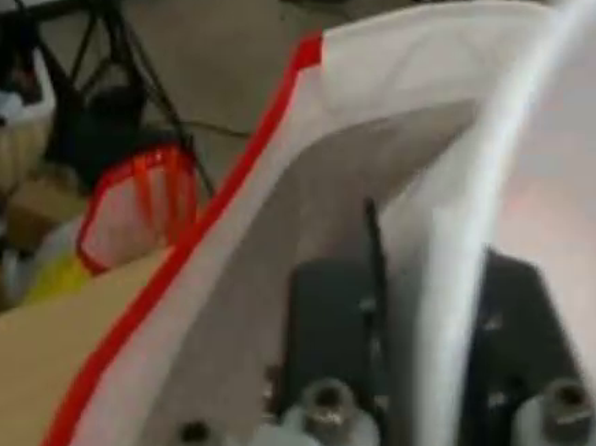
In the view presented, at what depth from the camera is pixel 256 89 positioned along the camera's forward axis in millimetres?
2334

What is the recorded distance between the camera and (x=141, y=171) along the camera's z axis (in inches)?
58.53

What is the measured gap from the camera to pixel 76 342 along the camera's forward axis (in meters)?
0.526

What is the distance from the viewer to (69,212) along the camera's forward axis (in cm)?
162.7

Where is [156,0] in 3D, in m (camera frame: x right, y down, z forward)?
(-0.559, -0.676, 2.750)

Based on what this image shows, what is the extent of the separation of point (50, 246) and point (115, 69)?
0.923 meters

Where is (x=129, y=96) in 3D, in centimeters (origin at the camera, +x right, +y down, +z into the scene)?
(-52.2, -30.0, 214.1)

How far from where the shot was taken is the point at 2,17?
2.244 metres

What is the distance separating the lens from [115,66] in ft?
7.538

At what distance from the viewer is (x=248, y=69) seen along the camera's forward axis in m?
2.416

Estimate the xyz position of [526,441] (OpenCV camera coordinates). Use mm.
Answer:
(33, 23, 92)

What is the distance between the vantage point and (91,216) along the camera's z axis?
4.480ft

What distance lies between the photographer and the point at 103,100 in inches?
83.45
